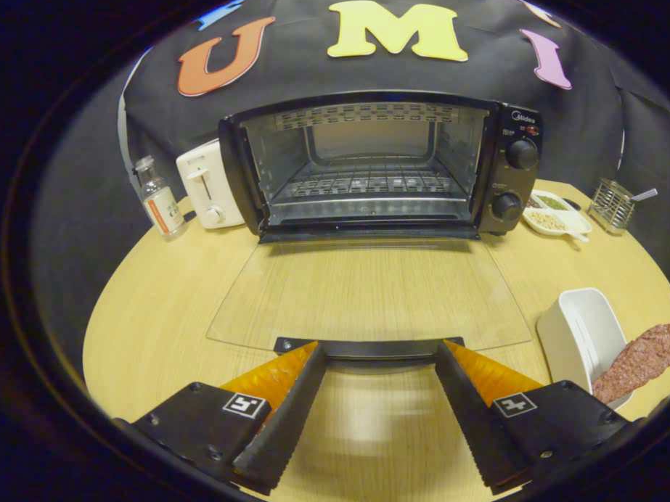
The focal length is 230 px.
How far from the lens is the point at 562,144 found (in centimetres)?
37.3

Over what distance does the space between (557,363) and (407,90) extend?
296mm

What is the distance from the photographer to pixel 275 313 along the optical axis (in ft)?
0.696

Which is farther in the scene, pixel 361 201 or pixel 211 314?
pixel 361 201

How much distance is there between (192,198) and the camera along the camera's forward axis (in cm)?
32.6

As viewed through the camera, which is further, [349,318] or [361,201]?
[361,201]

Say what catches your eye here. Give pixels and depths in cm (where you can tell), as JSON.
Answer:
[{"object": "desk", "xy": [159, 310]}, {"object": "Midea toaster oven", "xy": [377, 165], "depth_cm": 39.4}]

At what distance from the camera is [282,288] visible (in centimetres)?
24.0

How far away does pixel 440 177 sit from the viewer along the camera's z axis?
0.309 meters

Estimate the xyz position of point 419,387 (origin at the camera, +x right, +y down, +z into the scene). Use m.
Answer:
(0.054, 0.111, 0.129)

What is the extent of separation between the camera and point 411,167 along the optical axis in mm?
371

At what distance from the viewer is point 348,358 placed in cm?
14.7

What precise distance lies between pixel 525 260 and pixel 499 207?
3.37 inches

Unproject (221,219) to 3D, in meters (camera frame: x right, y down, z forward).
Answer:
(-0.192, -0.059, 0.351)

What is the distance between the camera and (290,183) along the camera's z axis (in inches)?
13.45

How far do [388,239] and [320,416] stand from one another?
0.760 feet

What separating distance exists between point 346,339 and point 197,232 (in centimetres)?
36.9
